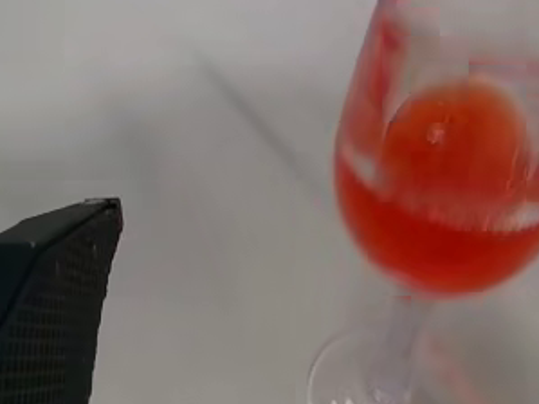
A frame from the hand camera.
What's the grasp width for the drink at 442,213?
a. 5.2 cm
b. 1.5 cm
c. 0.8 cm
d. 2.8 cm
a.
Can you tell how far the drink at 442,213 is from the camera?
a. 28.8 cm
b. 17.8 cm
b.
